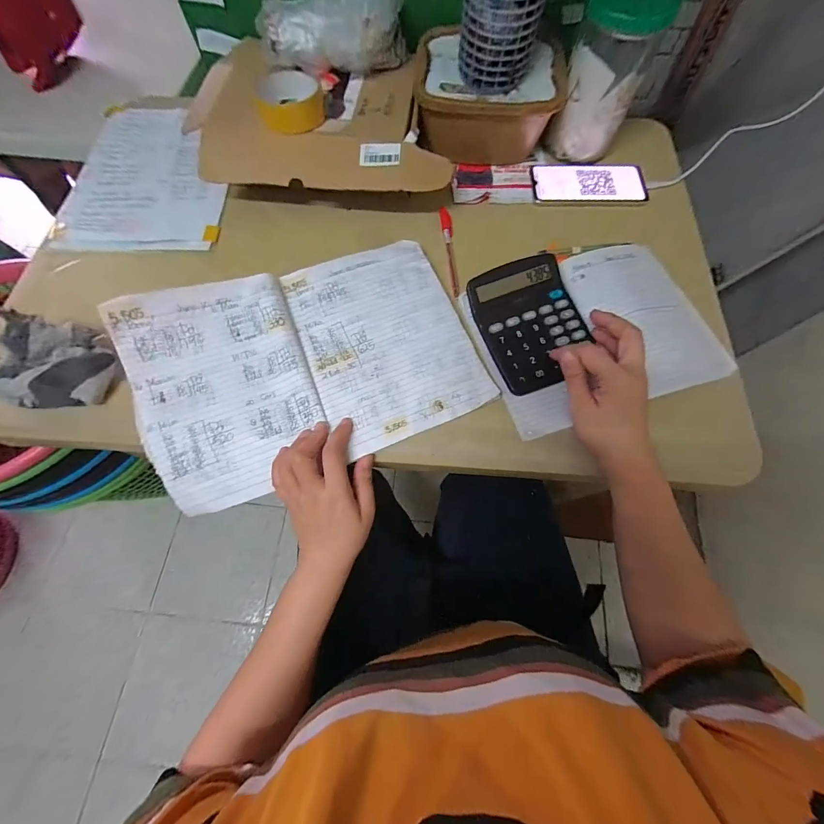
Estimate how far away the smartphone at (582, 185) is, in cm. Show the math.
Edge pixels: (532, 183), (645, 183)
Physical span parallel to the image plane ≈ 16.3 cm
Apparent span = 645 − 532 = 113 px
Focal length ≈ 350 px
Distance from the camera = focal length × physical span ÷ apparent span = 350 × 16.3 ÷ 113 = 50.5 cm
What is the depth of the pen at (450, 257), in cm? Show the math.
Edge pixels: (444, 207), (456, 298)
Physical span parallel to the image plane ≈ 12.3 cm
Apparent span = √((456 − 444)² + (298 − 207)²) = 92 px
Distance from the camera = focal length × physical span ÷ apparent span = 350 × 12.3 ÷ 92 = 46.8 cm
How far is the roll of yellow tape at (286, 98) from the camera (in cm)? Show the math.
Edge pixels: (256, 101), (324, 101)
Physical span parallel to the image plane ≈ 8.5 cm
Apparent span = 324 − 256 = 68 px
Distance from the camera = focal length × physical span ÷ apparent span = 350 × 8.5 ÷ 68 = 43.8 cm
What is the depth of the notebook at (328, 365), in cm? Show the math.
Edge pixels: (136, 428), (460, 319)
Physical span parallel to the image plane ≈ 38.9 cm
Apparent span = √((460 − 136)² + (428 − 319)²) = 342 px
Distance from the camera = focal length × physical span ÷ apparent span = 350 × 38.9 ÷ 342 = 39.8 cm
